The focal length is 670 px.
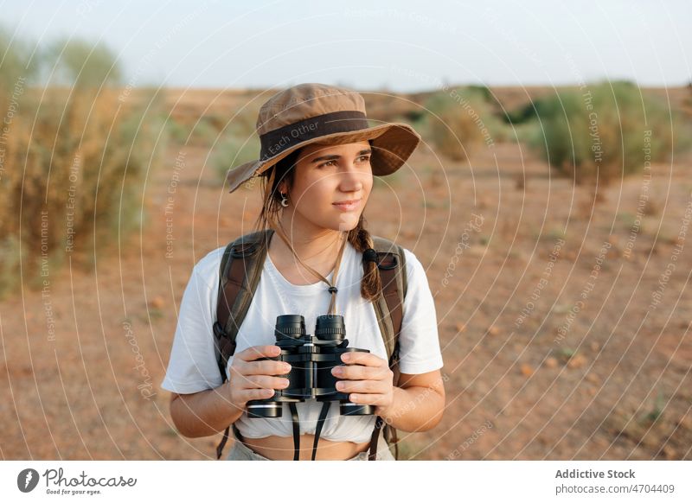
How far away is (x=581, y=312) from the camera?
24.2ft

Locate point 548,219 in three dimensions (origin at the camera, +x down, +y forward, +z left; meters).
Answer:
(-0.49, 10.35, -3.13)

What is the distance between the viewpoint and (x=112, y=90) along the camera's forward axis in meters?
9.02

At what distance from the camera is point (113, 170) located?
28.8ft

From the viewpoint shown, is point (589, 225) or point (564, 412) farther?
point (589, 225)

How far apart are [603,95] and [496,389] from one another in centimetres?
977

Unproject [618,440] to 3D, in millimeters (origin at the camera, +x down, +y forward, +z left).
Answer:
(1455, 5164, -2094)

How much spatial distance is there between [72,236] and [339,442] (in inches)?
281

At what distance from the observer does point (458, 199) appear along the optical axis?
38.7ft

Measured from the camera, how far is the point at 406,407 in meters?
2.31

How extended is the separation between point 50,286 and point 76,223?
94 centimetres

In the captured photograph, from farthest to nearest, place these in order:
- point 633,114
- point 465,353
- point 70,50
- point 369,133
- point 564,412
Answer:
point 633,114, point 70,50, point 465,353, point 564,412, point 369,133

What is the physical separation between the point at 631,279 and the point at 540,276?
1060 mm

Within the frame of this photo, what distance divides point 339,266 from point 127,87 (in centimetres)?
736

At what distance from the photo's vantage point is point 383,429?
8.21ft

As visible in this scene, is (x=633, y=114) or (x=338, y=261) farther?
(x=633, y=114)

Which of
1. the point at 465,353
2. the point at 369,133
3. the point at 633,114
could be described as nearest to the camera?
the point at 369,133

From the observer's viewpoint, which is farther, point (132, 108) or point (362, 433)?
point (132, 108)

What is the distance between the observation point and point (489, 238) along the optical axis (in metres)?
9.51

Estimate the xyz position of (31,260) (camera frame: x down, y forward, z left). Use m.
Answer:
(0.11, 8.08, 3.79)

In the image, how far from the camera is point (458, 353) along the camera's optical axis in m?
6.60

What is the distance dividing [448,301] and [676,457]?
3.30m

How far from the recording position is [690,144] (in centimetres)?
1494
